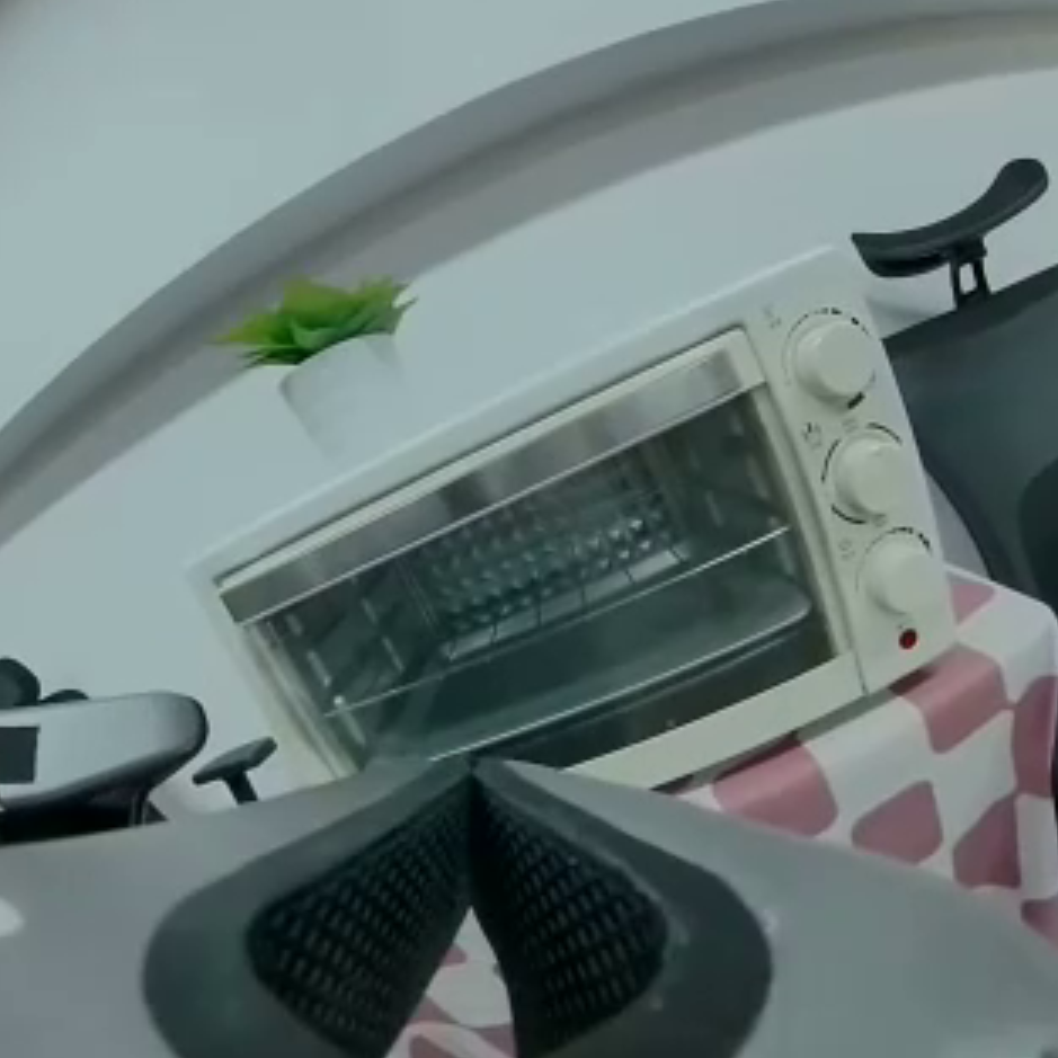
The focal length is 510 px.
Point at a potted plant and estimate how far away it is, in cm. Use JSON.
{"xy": [332, 346], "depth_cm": 37.0}
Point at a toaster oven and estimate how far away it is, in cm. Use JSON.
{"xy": [670, 552], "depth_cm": 47.5}
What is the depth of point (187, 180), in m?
0.745
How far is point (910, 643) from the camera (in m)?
0.240
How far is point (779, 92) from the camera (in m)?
0.703
